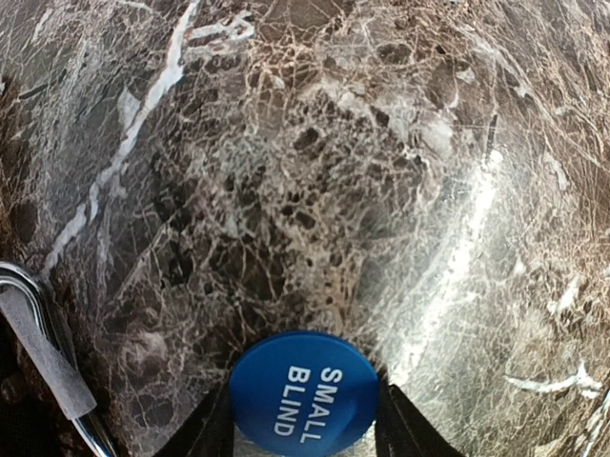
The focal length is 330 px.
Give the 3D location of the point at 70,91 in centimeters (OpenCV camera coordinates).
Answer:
(-8.0, -4.8, 8.9)

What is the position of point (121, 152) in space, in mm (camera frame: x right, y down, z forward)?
(-55, -24, 91)

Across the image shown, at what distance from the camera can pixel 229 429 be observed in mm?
86

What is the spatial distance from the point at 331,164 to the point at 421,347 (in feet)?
0.207

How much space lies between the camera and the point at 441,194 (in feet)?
0.297

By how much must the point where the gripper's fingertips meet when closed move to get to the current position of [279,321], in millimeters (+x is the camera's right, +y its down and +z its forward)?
(-7, -27, 1)

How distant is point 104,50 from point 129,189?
0.052m

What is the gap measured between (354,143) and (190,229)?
0.175 ft

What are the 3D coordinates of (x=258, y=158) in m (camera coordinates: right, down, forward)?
(-0.011, -0.020, 0.090)

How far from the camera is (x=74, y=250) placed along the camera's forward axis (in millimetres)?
93

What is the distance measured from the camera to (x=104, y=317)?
95mm

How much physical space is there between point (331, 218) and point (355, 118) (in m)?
0.030

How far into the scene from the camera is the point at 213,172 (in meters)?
0.091

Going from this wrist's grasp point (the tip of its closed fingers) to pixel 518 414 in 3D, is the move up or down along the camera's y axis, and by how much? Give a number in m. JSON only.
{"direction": "down", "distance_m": 0.021}

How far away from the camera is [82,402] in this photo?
87 millimetres

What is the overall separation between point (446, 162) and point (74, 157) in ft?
0.392

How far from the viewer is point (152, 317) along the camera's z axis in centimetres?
9.4

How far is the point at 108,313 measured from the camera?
0.094 meters

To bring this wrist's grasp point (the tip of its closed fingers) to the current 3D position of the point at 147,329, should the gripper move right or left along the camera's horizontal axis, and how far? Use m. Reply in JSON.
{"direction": "left", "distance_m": 0.051}

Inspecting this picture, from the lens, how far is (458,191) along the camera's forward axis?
0.090 meters

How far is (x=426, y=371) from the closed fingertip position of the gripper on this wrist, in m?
0.041

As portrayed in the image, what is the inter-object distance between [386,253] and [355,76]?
5.3 cm
